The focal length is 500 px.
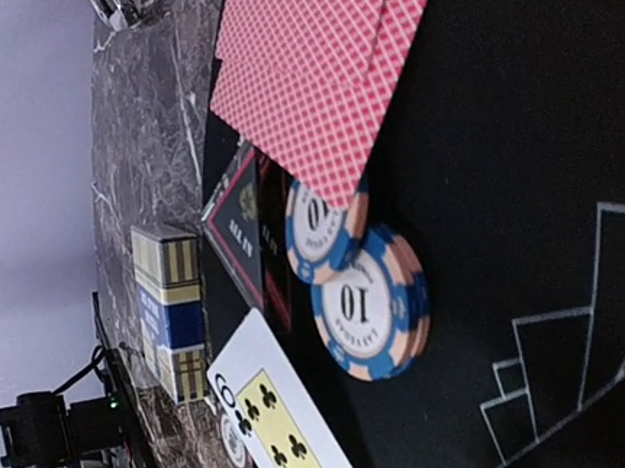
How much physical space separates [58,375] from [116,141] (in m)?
0.48

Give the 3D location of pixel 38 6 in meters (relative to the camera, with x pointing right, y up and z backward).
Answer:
(-0.313, 0.271, -0.477)

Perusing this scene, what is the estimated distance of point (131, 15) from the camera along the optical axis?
297mm

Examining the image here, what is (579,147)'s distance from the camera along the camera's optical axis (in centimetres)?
7.4

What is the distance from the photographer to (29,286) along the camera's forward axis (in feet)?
2.01

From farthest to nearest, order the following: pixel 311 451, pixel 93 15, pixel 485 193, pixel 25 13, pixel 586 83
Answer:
pixel 93 15
pixel 25 13
pixel 311 451
pixel 485 193
pixel 586 83

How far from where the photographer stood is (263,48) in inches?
5.75

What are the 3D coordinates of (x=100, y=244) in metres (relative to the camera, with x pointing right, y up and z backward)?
(-0.244, -0.010, -0.538)

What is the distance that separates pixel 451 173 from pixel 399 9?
0.04 meters

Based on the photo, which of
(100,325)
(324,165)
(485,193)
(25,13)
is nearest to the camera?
(485,193)

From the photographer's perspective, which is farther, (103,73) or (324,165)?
(103,73)

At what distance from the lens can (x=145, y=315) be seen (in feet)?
0.92

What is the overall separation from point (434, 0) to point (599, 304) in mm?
69

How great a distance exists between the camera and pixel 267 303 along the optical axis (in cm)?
16.8

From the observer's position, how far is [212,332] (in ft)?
0.76

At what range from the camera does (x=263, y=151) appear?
144 millimetres

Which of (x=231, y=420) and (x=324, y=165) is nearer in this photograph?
(x=324, y=165)

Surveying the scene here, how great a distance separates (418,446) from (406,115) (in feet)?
0.26

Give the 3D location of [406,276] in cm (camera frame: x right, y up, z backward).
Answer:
(2.1, -0.9, -10.7)

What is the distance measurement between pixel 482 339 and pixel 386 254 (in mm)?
29

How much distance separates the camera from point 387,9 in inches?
4.12

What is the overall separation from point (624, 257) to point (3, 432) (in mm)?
553

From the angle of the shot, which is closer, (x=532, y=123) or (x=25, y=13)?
(x=532, y=123)
